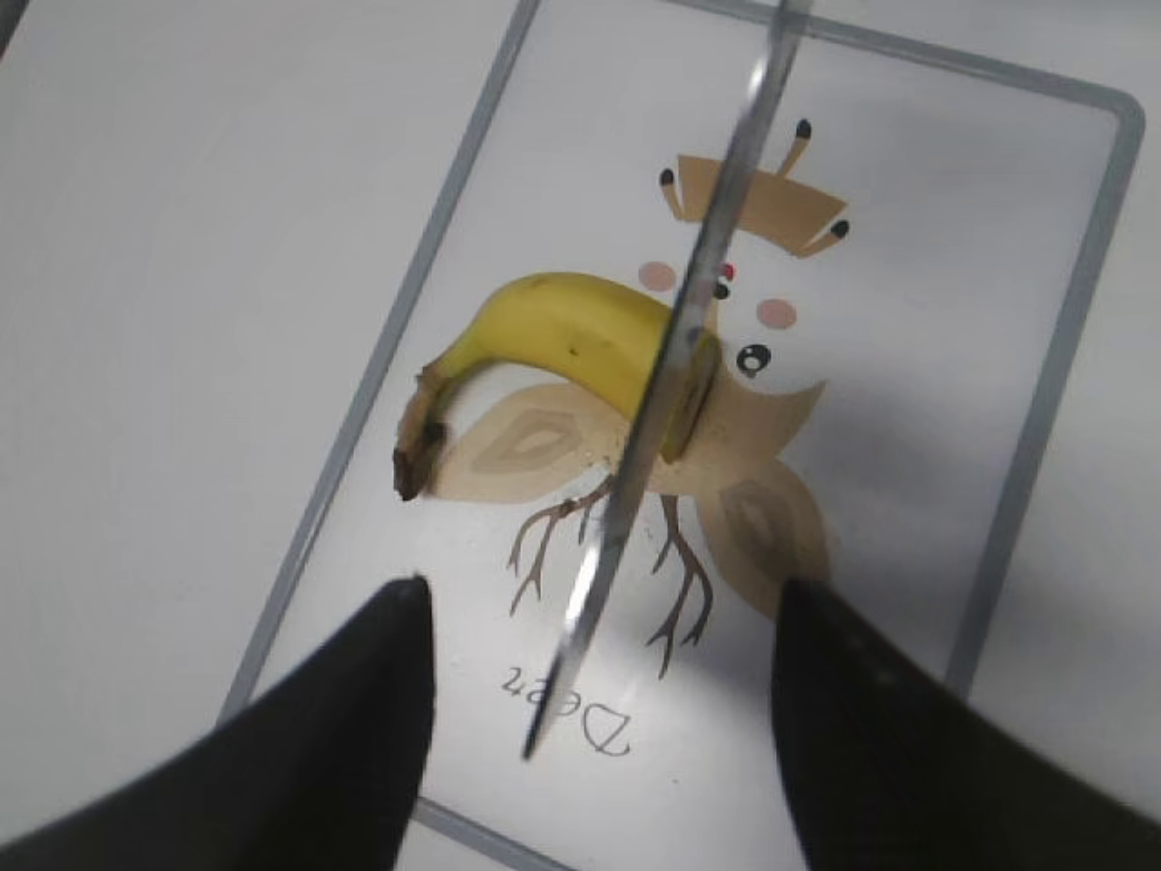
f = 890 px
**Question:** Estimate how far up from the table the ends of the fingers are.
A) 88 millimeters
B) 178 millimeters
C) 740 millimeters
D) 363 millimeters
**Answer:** B

